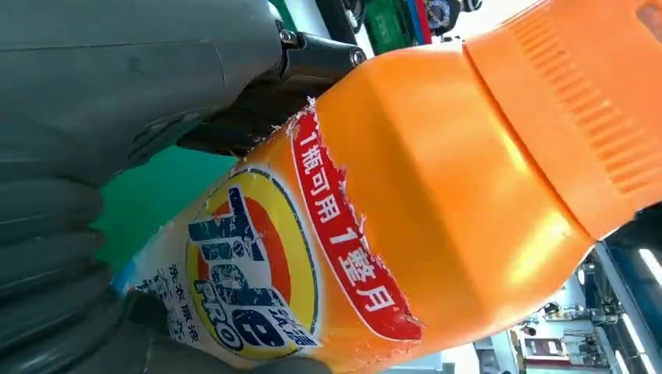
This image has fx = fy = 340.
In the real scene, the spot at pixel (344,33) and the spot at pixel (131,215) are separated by 53.7 centimetres, point to point.
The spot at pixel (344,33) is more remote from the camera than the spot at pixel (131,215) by 37.4 centimetres.
